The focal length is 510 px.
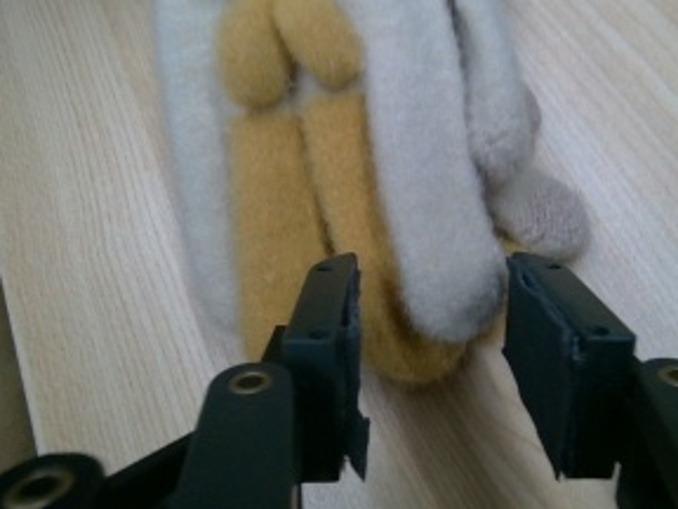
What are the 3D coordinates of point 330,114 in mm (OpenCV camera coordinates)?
(-2, -36, 134)

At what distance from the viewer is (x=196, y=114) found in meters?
0.153

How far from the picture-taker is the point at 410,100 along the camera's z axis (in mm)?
124

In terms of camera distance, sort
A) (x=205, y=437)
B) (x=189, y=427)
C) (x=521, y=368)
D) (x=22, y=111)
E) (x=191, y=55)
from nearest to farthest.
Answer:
(x=205, y=437) < (x=521, y=368) < (x=189, y=427) < (x=191, y=55) < (x=22, y=111)

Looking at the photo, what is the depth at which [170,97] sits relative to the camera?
15.7 cm

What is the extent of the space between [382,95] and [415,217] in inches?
1.29

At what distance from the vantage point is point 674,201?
125 mm

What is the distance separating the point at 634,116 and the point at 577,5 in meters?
0.043

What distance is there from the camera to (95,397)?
0.141 metres

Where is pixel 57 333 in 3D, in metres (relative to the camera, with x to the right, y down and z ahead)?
(-0.078, 0.022, 0.151)

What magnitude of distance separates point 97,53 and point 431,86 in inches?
4.95

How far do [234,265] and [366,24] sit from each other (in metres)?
0.071

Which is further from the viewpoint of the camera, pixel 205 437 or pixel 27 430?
pixel 27 430

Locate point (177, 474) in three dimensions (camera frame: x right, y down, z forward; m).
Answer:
(-0.020, 0.027, 0.065)

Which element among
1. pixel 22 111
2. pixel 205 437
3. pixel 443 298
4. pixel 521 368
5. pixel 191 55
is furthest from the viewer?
pixel 22 111

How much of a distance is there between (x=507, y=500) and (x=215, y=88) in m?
0.132

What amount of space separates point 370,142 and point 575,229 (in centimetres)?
5.8

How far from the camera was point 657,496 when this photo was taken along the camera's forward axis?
5.7 centimetres

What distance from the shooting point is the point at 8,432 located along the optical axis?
16.3cm

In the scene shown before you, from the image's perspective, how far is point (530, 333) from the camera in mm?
82

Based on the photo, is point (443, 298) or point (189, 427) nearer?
point (443, 298)

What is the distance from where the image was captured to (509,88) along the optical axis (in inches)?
5.08

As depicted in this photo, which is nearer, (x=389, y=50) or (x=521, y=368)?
(x=521, y=368)
